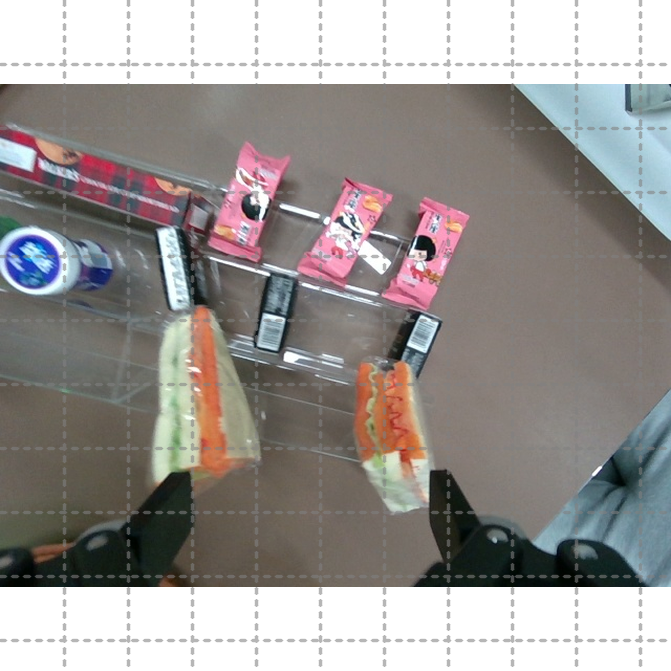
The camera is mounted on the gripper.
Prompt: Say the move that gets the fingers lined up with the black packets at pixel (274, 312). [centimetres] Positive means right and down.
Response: -5.1, -4.7

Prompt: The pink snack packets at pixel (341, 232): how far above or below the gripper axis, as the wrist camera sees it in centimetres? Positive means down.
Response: -12.9

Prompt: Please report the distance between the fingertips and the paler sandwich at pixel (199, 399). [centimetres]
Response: 17.4

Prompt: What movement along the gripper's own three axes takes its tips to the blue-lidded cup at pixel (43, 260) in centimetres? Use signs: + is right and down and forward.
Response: -23.4, -9.2, +18.5

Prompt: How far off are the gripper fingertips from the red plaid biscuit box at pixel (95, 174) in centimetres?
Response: 37.5

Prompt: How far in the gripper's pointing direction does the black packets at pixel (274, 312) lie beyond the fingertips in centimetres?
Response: 22.4

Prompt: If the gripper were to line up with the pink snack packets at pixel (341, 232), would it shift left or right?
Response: right

